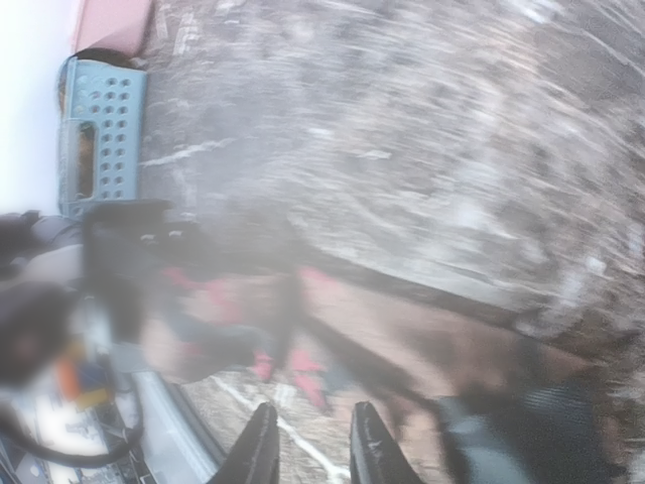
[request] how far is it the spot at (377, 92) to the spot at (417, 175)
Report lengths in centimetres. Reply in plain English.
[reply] The estimated distance from the spot at (417, 175) to the spot at (377, 92) is 3.5cm.
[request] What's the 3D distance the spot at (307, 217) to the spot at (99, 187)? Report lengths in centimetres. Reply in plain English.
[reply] In the real scene, the spot at (307, 217) and the spot at (99, 187) are separated by 27.0cm, point to point.
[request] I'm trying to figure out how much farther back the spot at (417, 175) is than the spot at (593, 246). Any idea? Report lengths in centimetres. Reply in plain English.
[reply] How much farther the spot at (417, 175) is than the spot at (593, 246) from the camera: 3.8cm.
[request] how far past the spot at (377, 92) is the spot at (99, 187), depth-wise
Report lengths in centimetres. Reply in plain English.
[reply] The front-to-back separation from the spot at (377, 92) back to the spot at (99, 187) is 18.8cm.
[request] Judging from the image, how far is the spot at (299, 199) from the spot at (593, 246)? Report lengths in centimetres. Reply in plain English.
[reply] Between the spot at (299, 199) and the spot at (593, 246), the distance is 11.6cm.
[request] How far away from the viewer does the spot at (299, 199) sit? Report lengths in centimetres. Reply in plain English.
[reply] From the lens, the spot at (299, 199) is about 15.2cm away.
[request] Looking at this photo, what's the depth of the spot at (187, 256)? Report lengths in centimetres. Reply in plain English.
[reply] The spot at (187, 256) appears at a camera distance of 18.5cm.
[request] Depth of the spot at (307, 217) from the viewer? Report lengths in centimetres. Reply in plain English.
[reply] The picture puts the spot at (307, 217) at a depth of 14.9cm.
